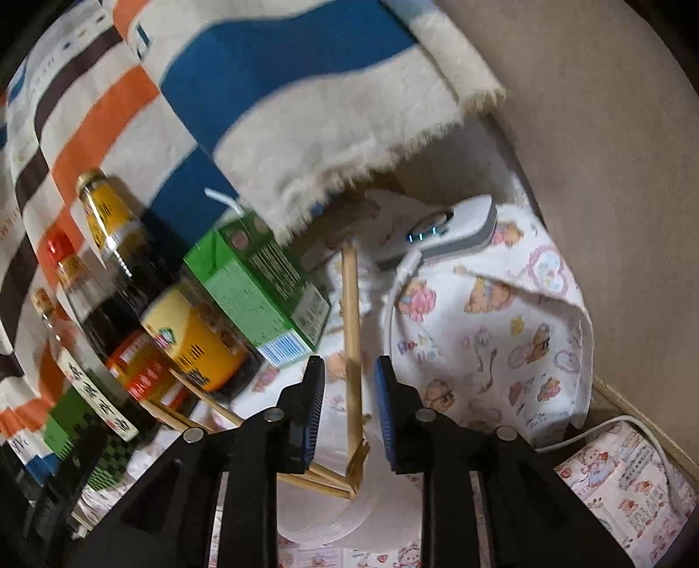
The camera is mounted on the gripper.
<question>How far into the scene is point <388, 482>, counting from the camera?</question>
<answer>12.8 cm</answer>
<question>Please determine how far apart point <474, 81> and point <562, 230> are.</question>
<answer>11.0 cm</answer>
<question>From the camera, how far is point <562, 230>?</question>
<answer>13.3 cm</answer>
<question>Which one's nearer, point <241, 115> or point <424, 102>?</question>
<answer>Point <241, 115></answer>
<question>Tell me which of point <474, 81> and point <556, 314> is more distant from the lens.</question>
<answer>Point <556, 314></answer>
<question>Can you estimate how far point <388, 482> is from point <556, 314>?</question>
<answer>19.1 cm</answer>
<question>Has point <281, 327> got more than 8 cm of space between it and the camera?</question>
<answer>Yep</answer>
